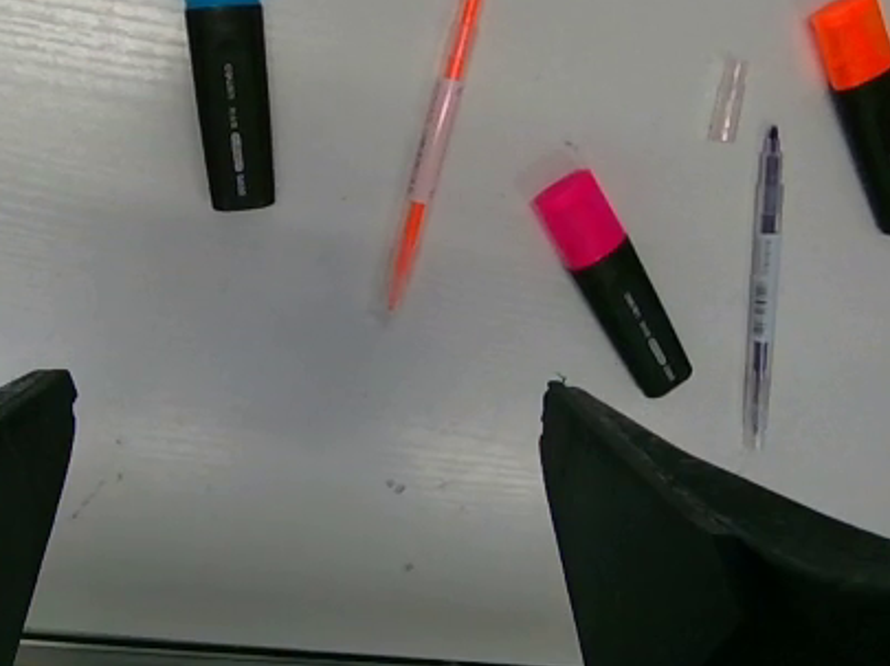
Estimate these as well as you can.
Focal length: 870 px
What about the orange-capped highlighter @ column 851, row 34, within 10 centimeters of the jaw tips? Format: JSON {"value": false}
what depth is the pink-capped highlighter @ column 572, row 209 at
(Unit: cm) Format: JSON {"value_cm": 34.1}
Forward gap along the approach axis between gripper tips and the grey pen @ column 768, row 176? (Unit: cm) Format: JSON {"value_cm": 19.2}
